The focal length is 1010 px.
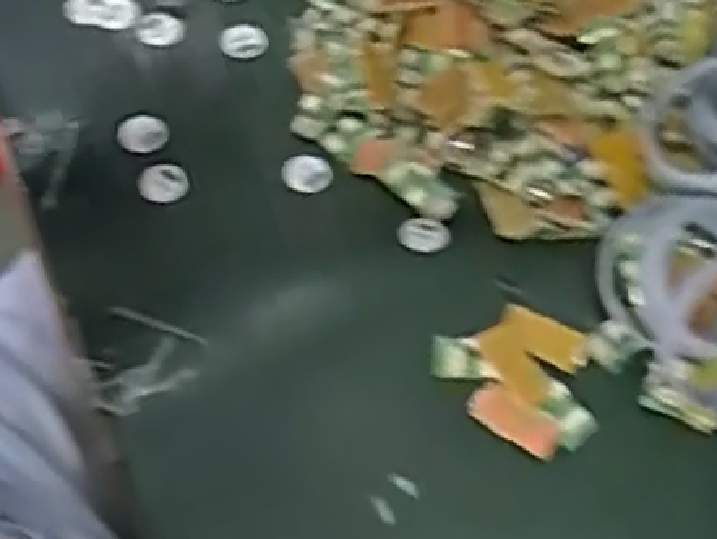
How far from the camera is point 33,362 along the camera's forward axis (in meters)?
0.537

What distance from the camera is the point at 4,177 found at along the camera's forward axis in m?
1.174

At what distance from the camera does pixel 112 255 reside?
0.398 meters

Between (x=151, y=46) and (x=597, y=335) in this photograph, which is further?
(x=151, y=46)

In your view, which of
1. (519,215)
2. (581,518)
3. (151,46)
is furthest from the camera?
(151,46)

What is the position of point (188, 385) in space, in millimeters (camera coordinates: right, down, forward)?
(-63, 43, 377)

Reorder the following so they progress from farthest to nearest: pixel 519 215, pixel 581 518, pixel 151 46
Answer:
pixel 151 46 → pixel 519 215 → pixel 581 518

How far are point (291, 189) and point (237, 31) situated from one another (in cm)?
8.2

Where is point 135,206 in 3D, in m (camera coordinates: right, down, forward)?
(-0.090, -0.025, 0.408)

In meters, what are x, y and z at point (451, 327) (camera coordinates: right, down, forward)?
(0.035, 0.022, 0.386)

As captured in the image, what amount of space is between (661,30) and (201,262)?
0.722ft

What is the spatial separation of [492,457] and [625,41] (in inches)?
7.60

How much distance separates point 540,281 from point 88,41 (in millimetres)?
226

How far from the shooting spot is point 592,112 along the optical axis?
419 mm

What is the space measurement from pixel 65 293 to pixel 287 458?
0.107 m

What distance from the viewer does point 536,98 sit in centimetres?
41.3

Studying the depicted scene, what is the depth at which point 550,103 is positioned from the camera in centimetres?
41.1

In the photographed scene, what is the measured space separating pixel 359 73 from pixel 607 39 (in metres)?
0.111

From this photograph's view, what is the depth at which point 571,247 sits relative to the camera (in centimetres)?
39.9

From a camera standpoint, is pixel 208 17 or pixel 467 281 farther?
pixel 208 17

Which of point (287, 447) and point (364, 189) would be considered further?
point (364, 189)

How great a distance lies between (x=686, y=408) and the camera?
1.232 feet

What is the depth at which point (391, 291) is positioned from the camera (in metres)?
0.394
